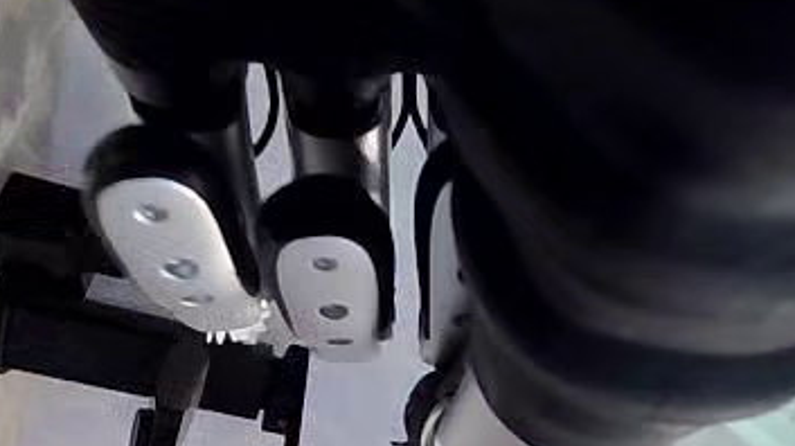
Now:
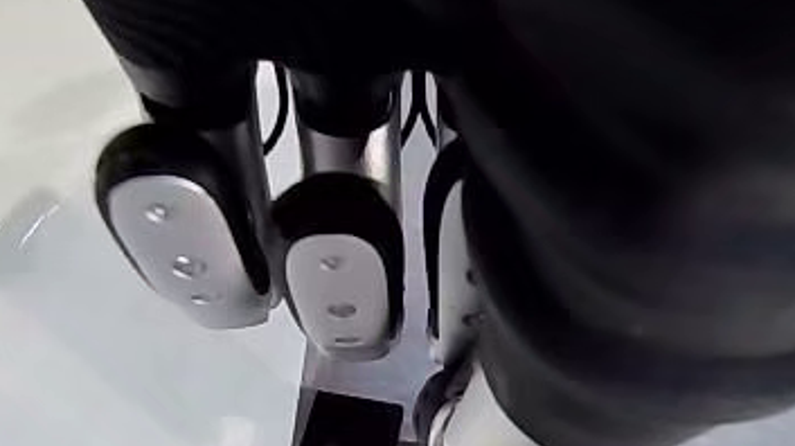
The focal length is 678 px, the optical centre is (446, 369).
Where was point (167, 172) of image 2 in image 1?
on the gripper
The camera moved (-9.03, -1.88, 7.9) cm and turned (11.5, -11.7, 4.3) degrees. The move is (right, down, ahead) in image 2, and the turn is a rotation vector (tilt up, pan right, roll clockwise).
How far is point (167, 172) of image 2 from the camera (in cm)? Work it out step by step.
Same point in image 1: it moves with the camera, so can't triangulate
Estimated depth ≈ 9.3 cm
